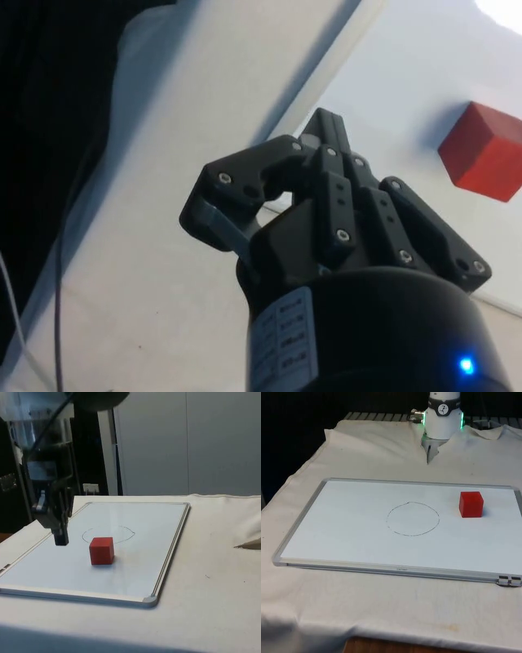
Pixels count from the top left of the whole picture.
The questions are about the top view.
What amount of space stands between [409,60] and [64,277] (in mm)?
398

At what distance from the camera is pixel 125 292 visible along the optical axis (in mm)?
542

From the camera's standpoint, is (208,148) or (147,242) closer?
(208,148)

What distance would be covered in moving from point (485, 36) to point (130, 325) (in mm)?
464

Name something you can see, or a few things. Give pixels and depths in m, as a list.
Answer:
- cube (485, 152): 0.355 m

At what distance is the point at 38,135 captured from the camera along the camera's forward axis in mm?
1029

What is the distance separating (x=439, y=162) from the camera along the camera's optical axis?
0.424 metres

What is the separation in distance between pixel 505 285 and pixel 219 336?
0.322 metres

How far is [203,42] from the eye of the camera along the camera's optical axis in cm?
36.4

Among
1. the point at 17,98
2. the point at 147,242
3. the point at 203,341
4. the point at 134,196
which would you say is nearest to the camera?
the point at 134,196

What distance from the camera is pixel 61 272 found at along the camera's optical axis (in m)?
0.523

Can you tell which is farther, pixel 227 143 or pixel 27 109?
pixel 27 109

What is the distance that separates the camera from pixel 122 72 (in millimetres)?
414

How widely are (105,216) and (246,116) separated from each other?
172 mm

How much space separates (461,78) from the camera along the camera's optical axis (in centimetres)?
37.4

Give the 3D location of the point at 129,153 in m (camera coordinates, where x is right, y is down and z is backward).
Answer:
(-0.114, -0.044, -0.426)

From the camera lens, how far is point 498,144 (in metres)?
0.351

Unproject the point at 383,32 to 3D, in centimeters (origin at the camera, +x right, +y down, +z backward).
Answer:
(8.6, -12.2, -35.3)
